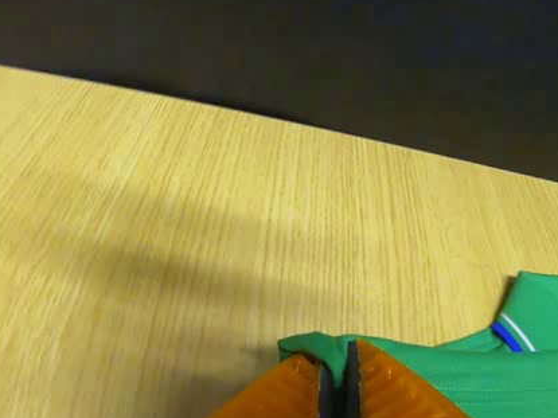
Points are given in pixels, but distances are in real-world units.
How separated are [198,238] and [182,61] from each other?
116mm

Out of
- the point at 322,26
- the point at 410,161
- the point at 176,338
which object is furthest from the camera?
the point at 410,161

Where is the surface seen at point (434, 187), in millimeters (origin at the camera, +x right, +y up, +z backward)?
(93, 14, -246)

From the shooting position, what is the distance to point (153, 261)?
17.7cm

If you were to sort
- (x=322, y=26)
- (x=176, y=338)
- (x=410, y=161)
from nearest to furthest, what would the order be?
(x=176, y=338), (x=322, y=26), (x=410, y=161)

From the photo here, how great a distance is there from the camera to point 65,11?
197mm

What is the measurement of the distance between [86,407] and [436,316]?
0.154 metres

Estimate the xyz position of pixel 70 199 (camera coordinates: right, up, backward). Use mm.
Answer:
(-100, 3, -188)

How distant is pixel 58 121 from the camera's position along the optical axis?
0.219 metres

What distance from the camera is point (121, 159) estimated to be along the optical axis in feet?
0.694

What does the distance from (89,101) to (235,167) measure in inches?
4.10

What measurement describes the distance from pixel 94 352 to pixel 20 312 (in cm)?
3.6

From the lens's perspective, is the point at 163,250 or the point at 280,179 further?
the point at 280,179

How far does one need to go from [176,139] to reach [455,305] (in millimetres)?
175

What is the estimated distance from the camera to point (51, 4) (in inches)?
7.59

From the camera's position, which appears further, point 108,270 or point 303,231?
point 303,231

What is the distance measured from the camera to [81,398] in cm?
12.9

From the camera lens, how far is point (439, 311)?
185 millimetres

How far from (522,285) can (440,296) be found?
4.8cm

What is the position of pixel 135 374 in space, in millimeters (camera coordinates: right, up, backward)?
(-54, -69, -141)

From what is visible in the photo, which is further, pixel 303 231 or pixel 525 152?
pixel 525 152

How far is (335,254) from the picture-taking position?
19.8 centimetres

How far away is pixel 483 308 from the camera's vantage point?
190 millimetres
